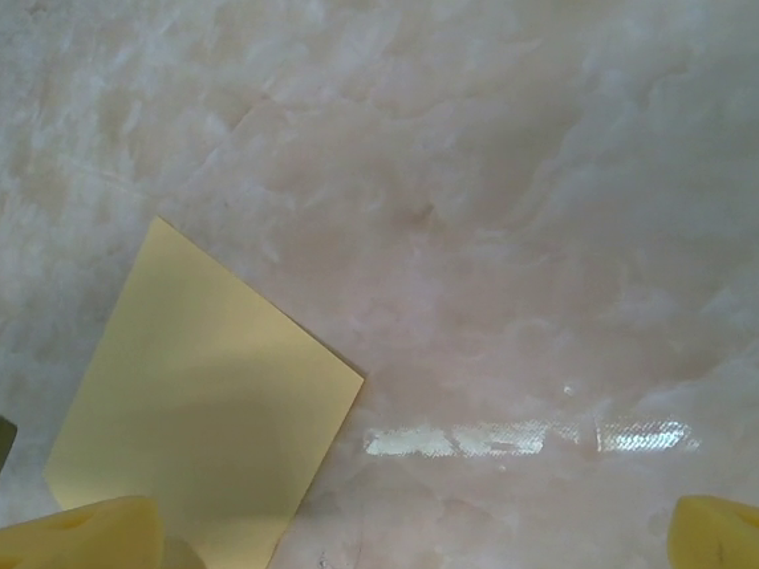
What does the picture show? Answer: A yellow square of paper lies on a glossy, marbled surface, with yellow gripper fingertips at the bottom edges.
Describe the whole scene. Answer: A flat yellow piece of paper rests on the left side of a shiny, marble-patterned surface in pinkish and grey tones. Yellow gripper fingers show in the two bottom corners, and a small dark object is cut off at the left edge. A bright streak of reflected light appears at the lower right.
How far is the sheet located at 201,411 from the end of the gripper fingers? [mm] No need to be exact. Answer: 202
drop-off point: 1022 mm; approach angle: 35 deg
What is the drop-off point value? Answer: 1022 mm
